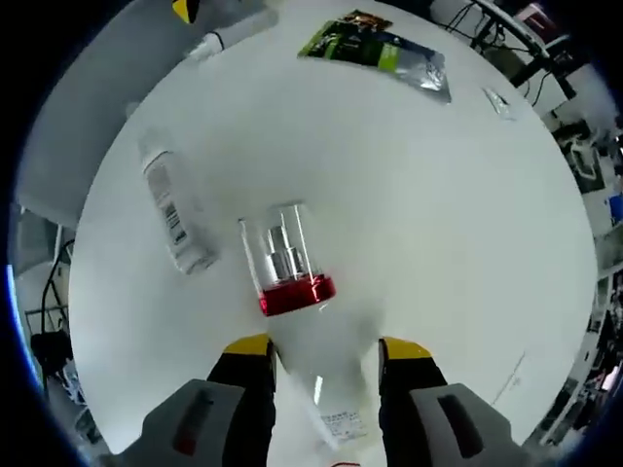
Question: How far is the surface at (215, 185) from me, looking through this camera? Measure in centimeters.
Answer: 12.4

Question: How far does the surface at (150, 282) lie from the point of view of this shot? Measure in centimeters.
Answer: 11.7

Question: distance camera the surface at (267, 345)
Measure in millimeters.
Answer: 89

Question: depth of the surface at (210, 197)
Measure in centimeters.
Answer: 12.4

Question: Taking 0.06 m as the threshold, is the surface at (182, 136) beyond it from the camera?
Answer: Yes.

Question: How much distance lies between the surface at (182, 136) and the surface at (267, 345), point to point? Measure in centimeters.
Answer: 16.9

